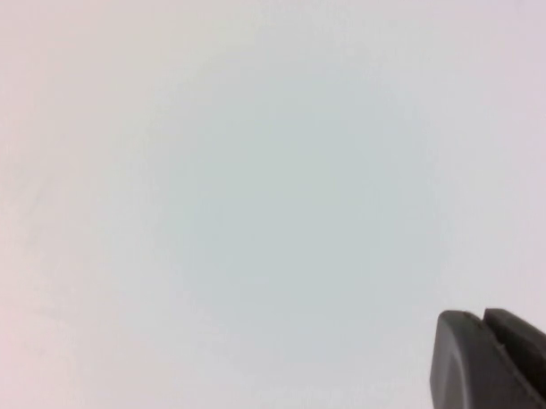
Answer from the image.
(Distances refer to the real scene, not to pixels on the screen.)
**How far does the spot at pixel column 170, row 358 sit from the spot at pixel column 110, row 240?**
Approx. 15.2 centimetres

**How far away from the viewer does the spot at pixel column 110, row 240 sit?**
Approx. 61.6 centimetres

**Give me the depth of the spot at pixel column 144, row 177.**
Approx. 60.6 centimetres

